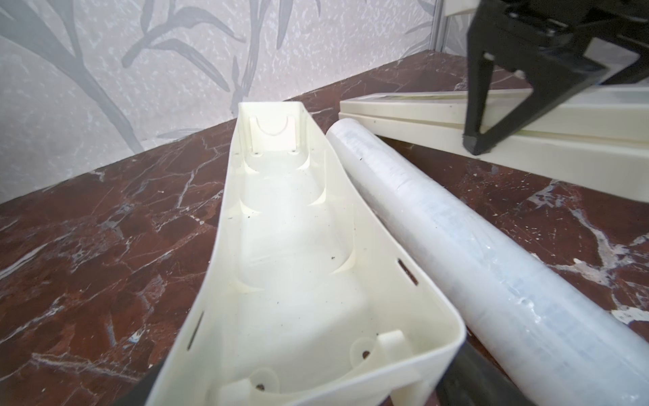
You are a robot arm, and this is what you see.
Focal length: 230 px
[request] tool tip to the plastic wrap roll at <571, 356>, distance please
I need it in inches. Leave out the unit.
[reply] 4.6
